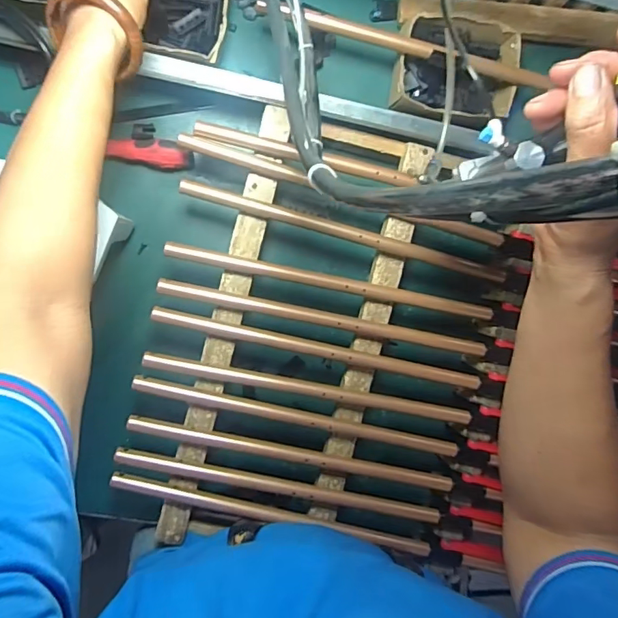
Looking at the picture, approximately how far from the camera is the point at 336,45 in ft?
1.835

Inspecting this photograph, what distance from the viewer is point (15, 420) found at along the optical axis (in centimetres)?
23.4

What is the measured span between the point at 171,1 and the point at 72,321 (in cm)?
39.1

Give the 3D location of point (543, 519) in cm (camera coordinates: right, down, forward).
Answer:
(17.2, 15.4, 37.1)

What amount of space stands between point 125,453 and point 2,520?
0.346m

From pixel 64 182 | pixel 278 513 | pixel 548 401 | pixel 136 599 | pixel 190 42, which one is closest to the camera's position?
pixel 136 599

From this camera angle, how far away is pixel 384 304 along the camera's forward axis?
55.6 cm

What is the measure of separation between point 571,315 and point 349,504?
361mm

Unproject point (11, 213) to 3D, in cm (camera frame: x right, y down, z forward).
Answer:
(-18.8, -6.0, 29.5)

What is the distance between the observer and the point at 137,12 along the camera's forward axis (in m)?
0.389

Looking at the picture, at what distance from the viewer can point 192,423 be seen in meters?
0.542

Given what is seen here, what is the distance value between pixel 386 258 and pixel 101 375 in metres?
0.358

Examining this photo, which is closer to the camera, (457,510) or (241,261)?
(241,261)

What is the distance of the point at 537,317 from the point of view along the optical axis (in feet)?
1.109

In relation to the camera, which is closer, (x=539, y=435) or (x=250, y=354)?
(x=539, y=435)

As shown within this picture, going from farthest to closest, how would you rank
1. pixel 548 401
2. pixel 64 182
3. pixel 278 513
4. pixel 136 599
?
pixel 278 513 → pixel 548 401 → pixel 64 182 → pixel 136 599

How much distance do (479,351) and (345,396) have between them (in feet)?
0.533

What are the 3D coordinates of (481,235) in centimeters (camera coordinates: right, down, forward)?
(19.4, -8.4, 54.6)

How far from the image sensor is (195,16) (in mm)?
508

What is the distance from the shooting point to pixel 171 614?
267mm

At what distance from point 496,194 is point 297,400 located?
483mm

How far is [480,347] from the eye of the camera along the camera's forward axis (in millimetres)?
562

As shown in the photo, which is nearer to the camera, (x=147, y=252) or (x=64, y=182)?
(x=64, y=182)
